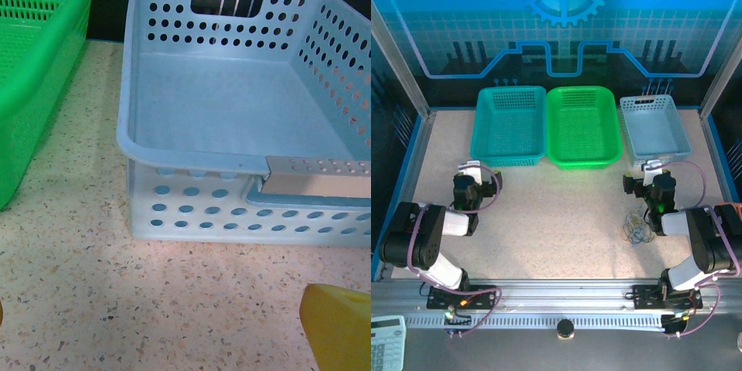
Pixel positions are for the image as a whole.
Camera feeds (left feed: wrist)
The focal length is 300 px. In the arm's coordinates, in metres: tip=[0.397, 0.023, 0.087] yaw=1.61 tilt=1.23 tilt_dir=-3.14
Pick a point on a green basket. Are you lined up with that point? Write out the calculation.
Green basket: pixel (14, 93)
Going straight down, the gripper lands at: (137, 366)
Gap right in the image ≈ -0.058 m
Gap up in the image ≈ 0.078 m
Image right, in the arm's axes = (cos(yaw), sin(yaw)) = (cos(1.61), sin(1.61)) = (-0.039, 0.999)
Image up, in the arm's axes = (-sin(yaw), cos(yaw)) = (-0.999, -0.039)
Move = gap right × image right + gap up × image up = -0.058 × (-0.039, 0.999) + 0.078 × (-0.999, -0.039) = (-0.076, -0.061) m
Target = tip + move = (0.397, 0.023) + (-0.076, -0.061) = (0.321, -0.038) m
Distance to move = √((-0.076)² + (-0.061)²) = 0.097 m
Lined up (within 0.02 m)? 0.097 ≥ 0.02, so no
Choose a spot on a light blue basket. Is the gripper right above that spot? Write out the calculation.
Light blue basket: pixel (191, 158)
Going straight down, the gripper lands at: (137, 366)
Gap right in the image ≈ 0.017 m
Gap up in the image ≈ 0.057 m
Image right, in the arm's axes = (cos(yaw), sin(yaw)) = (cos(1.61), sin(1.61)) = (-0.039, 0.999)
Image up, in the arm's axes = (-sin(yaw), cos(yaw)) = (-0.999, -0.039)
Move = gap right × image right + gap up × image up = 0.017 × (-0.039, 0.999) + 0.057 × (-0.999, -0.039) = (-0.058, 0.015) m
Target = tip + move = (0.397, 0.023) + (-0.058, 0.015) = (0.339, 0.038) m
Distance to move = √((-0.058)² + 0.015²) = 0.060 m
Lined up (within 0.02 m)? 0.060 ≥ 0.02, so no
